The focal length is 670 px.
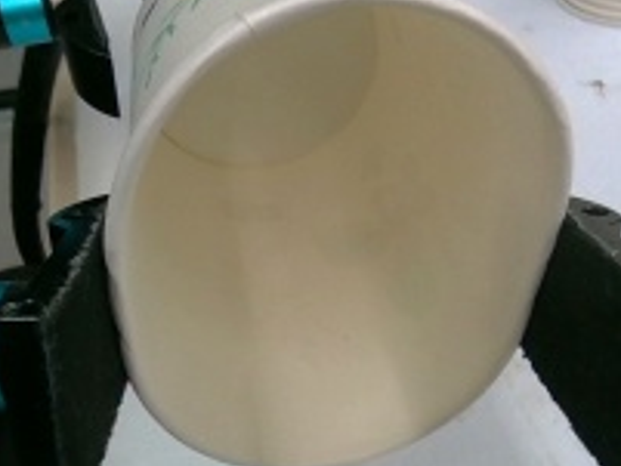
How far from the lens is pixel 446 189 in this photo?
11.4 centimetres

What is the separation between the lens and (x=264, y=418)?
104 mm

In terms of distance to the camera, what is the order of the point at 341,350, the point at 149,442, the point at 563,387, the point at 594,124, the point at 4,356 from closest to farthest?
the point at 4,356, the point at 563,387, the point at 341,350, the point at 149,442, the point at 594,124

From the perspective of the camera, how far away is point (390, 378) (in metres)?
0.114

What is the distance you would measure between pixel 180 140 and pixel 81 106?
23.1 centimetres

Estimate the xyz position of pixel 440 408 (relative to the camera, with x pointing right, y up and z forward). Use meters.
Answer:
(0.021, -0.029, 0.108)

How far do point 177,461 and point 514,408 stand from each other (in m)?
0.112

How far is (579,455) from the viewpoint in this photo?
20.9 centimetres

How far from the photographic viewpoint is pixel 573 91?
34.4 cm

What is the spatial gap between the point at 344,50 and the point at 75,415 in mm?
85

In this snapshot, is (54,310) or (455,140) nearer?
(54,310)

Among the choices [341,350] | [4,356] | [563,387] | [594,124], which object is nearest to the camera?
[4,356]

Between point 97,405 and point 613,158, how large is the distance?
0.919ft

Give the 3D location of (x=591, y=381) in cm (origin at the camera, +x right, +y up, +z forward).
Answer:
(3.8, -2.0, 9.1)

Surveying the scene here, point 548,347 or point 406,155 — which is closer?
point 548,347

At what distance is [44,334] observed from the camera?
7.1 cm

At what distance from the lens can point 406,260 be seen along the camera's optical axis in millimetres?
124

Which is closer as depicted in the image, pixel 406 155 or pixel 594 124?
pixel 406 155

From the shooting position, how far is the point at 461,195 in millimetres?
110

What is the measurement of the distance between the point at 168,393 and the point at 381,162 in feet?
0.213

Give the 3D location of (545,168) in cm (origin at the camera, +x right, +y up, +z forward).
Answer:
(3.2, 0.9, 9.6)

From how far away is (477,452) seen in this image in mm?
211

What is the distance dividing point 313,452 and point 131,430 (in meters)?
0.136
